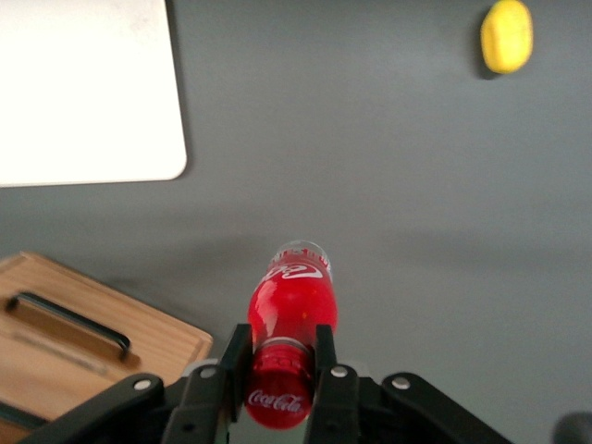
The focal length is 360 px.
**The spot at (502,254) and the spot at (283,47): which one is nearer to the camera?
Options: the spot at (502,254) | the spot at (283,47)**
the spot at (283,47)

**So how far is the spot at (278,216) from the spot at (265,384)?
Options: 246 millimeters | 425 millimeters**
425 millimeters

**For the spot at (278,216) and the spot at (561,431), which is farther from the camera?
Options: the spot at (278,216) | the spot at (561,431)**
the spot at (561,431)

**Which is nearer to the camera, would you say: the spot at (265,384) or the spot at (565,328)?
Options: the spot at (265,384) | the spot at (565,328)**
the spot at (265,384)

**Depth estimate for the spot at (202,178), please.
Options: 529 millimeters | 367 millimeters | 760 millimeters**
529 millimeters

